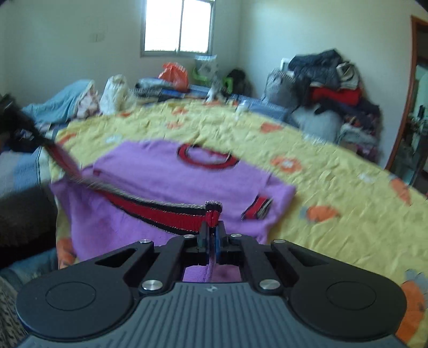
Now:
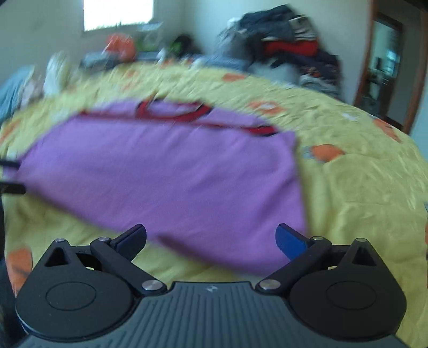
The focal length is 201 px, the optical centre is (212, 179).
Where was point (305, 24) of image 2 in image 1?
[349, 71]
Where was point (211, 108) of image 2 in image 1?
[238, 160]
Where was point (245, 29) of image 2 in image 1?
[293, 73]
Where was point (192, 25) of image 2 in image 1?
[246, 61]
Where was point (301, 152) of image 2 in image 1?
[298, 212]
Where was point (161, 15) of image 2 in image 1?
[216, 49]
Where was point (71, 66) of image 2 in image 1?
[127, 91]
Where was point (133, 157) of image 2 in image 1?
[167, 194]
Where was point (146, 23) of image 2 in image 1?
[201, 53]
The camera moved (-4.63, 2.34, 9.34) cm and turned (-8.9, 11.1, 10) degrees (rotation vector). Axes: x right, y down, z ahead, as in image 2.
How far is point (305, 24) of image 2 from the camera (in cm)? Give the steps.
In image 1: (349, 71)
Lens distortion: too large to triangulate
Estimated depth ~ 146.8 cm
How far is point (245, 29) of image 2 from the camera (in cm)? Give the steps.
In image 1: (293, 73)
Lens distortion: too large to triangulate
Estimated depth ~ 173.6 cm
